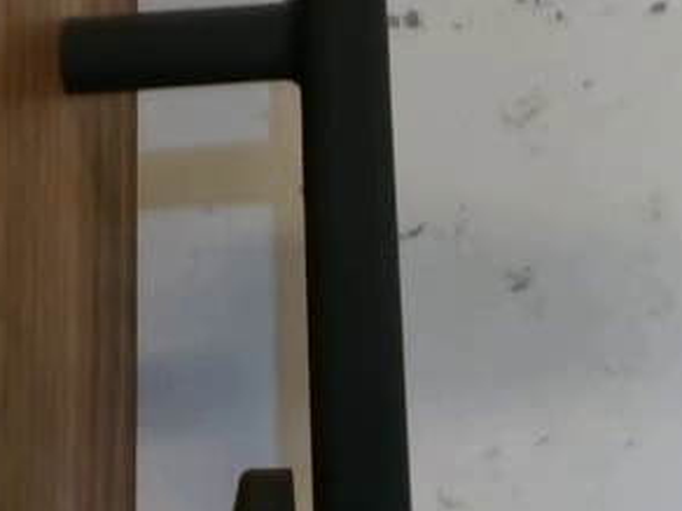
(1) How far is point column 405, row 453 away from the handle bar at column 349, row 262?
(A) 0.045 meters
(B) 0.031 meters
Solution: B
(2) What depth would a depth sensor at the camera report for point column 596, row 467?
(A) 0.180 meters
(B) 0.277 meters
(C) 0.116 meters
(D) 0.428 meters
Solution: B
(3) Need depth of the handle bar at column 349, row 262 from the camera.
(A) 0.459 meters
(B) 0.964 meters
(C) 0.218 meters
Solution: C
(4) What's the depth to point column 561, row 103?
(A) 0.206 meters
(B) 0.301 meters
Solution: B
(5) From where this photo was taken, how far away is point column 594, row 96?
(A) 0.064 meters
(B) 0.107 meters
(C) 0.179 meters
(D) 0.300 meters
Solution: D
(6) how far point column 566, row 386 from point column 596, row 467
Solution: 0.017 meters
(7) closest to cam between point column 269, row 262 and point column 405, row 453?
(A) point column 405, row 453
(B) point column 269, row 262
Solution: A
